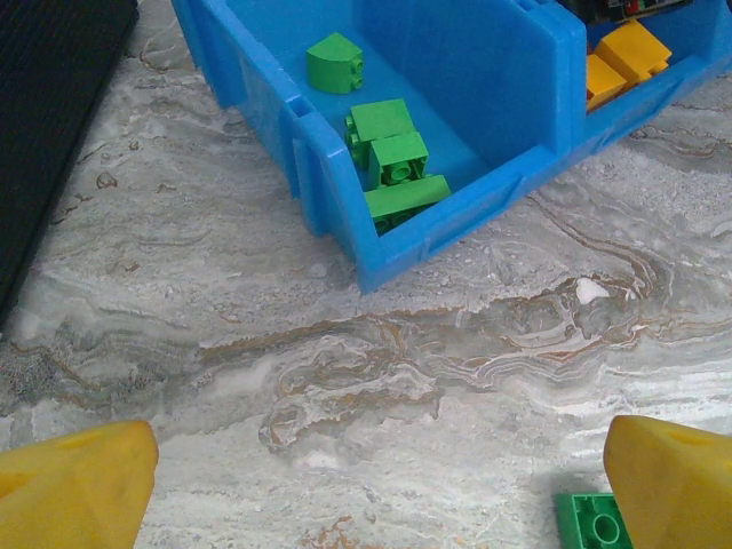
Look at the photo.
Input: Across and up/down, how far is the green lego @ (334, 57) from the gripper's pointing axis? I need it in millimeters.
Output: Left by 32 mm and up by 74 mm
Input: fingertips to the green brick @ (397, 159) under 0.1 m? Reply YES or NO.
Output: NO
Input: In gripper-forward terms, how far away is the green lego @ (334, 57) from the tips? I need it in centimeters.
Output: 29.7 cm
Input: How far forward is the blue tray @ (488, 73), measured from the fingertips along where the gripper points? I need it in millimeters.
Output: 249 mm
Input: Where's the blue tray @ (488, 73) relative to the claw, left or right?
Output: Right
